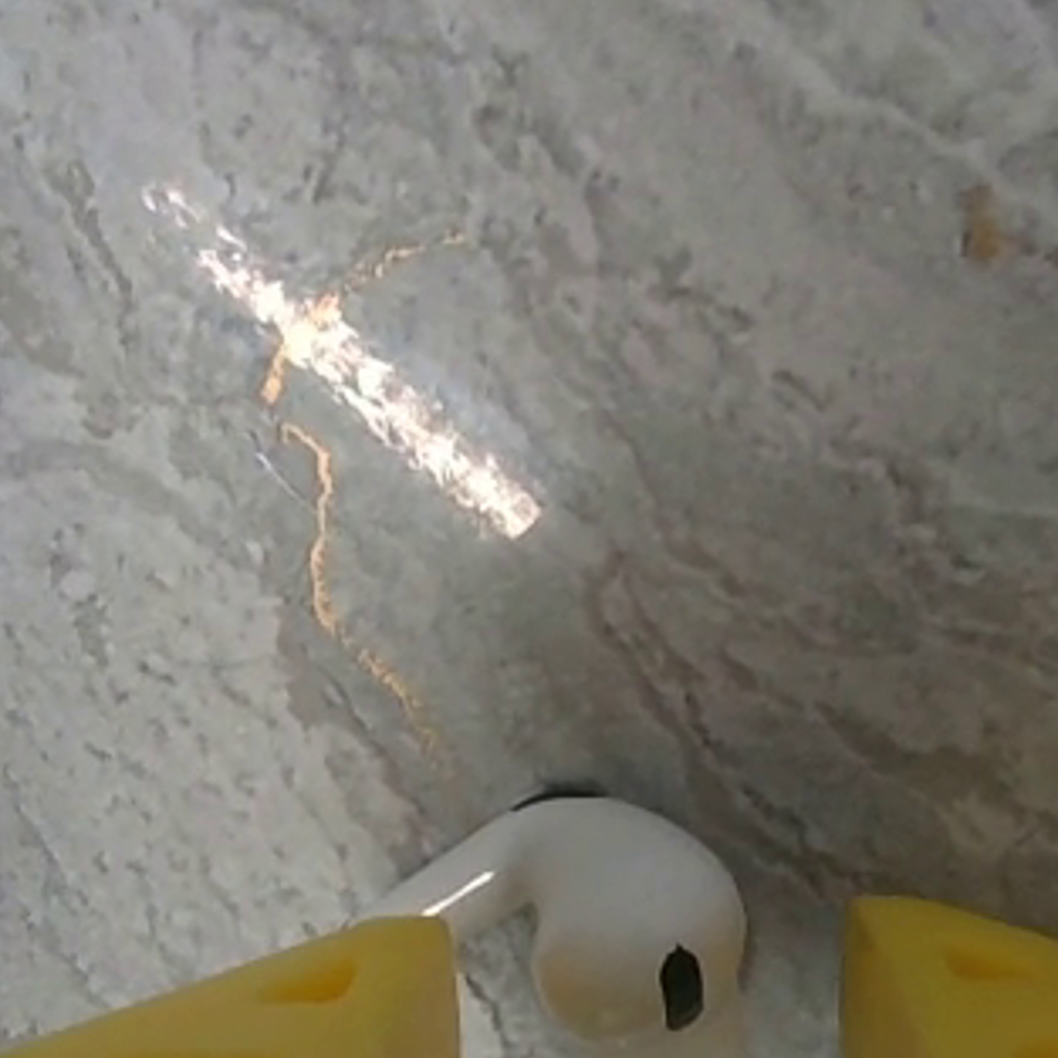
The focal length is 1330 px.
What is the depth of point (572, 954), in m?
0.092
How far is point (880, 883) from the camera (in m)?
0.095
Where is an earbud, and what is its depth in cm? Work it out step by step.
Location: (623, 924)
Endpoints: (473, 833), (743, 1025)
Span in the image = √((743 - 473)² + (1025 - 833)²) = 331 px
Physical span ≈ 2.5 cm
Distance from the camera = focal length · physical span / span in the image = 1330 · 2.5 / 331 = 10.0 cm
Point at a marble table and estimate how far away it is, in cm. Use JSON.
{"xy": [968, 130], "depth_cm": 8.0}
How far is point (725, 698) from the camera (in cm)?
9.4
